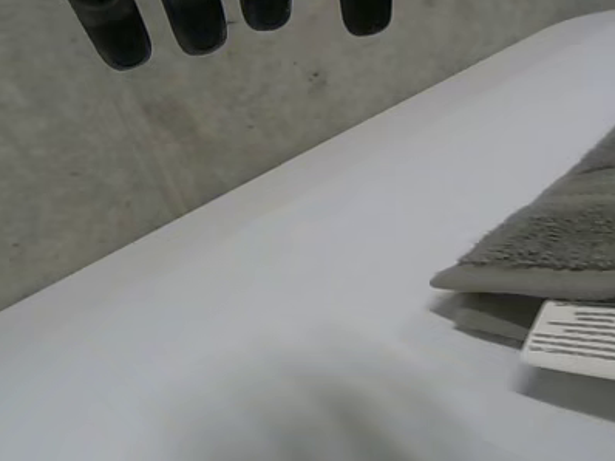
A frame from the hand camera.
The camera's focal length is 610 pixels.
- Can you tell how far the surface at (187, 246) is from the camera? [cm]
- Approximately 55.2 cm
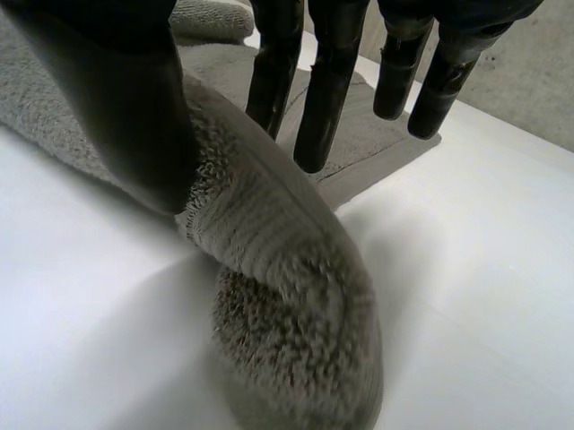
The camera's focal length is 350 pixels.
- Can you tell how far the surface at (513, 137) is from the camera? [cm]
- Approximately 53.4 cm
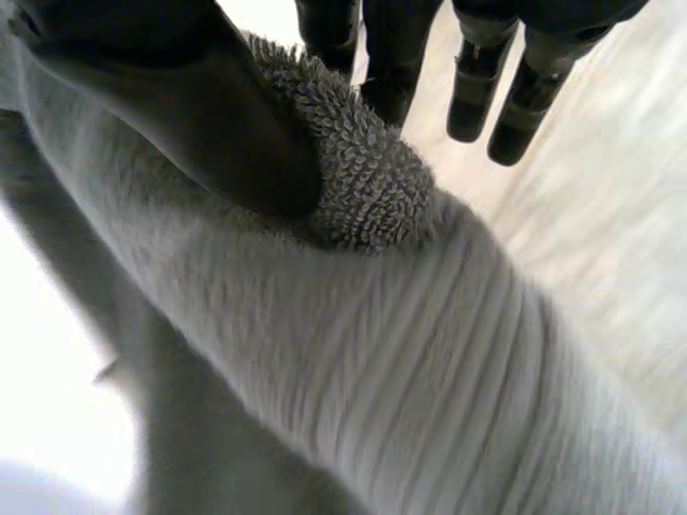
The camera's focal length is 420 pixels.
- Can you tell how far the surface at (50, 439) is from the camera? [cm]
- Approximately 61.8 cm
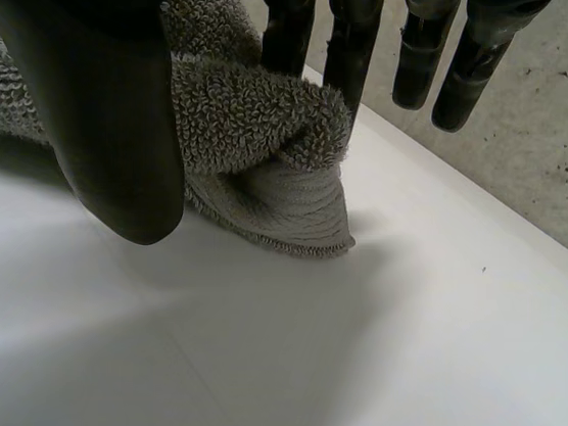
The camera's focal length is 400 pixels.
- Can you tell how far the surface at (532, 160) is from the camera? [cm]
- Approximately 51.3 cm
